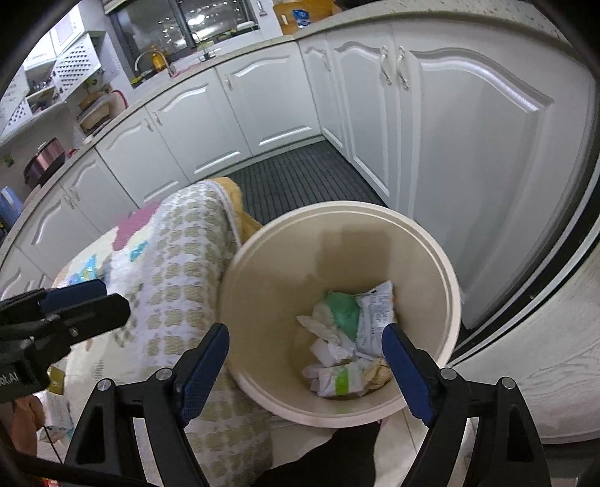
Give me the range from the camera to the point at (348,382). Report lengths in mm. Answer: Depth: 344 mm.
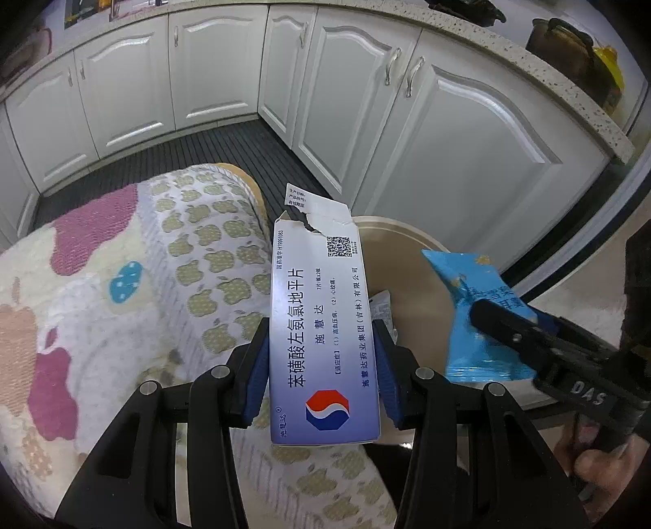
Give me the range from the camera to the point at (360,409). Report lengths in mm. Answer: Depth: 89 mm.
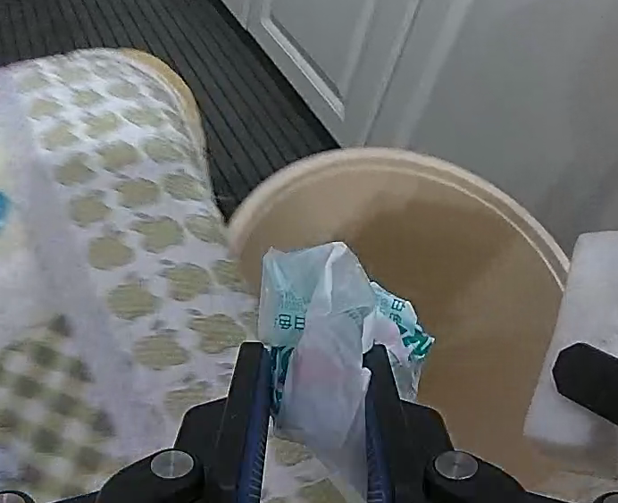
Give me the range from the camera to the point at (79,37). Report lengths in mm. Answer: Depth: 1106 mm.
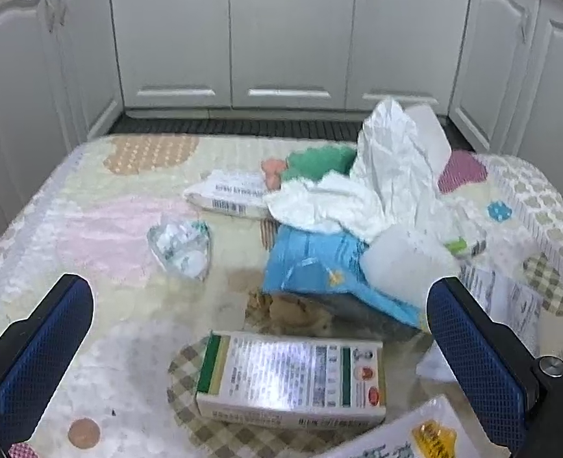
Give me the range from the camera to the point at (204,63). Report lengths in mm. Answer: Depth: 1412 mm.
